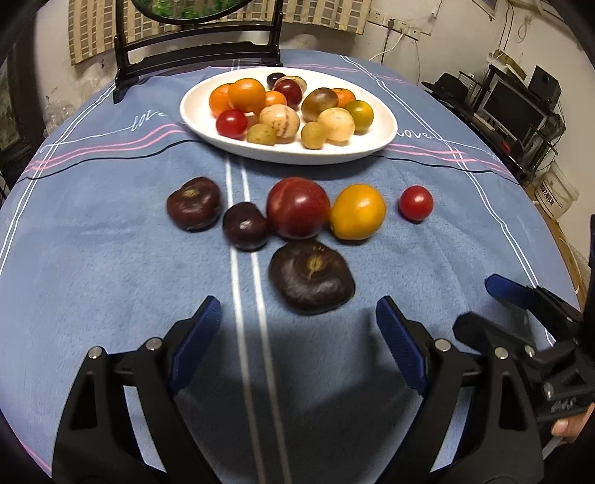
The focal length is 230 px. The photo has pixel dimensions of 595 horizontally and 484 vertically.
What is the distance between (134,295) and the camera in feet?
0.38

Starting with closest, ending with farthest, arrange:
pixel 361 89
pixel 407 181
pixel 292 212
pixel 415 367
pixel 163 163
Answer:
pixel 415 367
pixel 292 212
pixel 163 163
pixel 407 181
pixel 361 89

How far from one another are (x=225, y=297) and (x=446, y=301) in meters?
0.15

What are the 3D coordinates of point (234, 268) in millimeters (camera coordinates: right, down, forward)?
(-39, 20, 138)

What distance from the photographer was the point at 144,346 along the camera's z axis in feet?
0.22

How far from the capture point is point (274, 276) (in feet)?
0.39

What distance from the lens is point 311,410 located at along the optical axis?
9.5 centimetres

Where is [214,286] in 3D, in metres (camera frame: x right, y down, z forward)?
(-0.050, 0.030, 0.130)

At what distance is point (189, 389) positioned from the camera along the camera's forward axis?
0.09 m

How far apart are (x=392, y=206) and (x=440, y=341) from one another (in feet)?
0.46

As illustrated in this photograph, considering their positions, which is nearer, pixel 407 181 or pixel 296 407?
pixel 296 407

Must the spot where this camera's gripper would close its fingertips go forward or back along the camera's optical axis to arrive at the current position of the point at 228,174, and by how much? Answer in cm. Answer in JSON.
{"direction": "forward", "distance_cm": 4.5}

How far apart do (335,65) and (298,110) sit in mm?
324

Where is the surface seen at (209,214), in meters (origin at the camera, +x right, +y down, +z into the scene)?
(-0.058, -0.014, 0.144)

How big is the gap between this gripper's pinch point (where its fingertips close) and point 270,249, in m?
0.04

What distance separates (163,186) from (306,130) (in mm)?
138

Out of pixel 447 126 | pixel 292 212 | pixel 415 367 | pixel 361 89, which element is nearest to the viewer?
pixel 415 367

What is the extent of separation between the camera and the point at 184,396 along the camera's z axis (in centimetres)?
8.8

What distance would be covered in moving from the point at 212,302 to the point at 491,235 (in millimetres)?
279

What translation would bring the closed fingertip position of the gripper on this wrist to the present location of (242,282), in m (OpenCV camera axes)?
(-0.033, -0.007, 0.003)

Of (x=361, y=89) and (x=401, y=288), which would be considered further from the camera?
(x=361, y=89)

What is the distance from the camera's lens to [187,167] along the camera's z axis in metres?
0.18

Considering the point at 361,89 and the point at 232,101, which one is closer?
the point at 232,101

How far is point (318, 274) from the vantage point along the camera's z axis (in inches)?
4.70

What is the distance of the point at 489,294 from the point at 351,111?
0.767 ft

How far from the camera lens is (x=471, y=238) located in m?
0.18

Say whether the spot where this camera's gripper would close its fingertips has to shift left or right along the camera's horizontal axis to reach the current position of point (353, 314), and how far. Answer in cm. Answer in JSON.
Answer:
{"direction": "right", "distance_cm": 3.4}
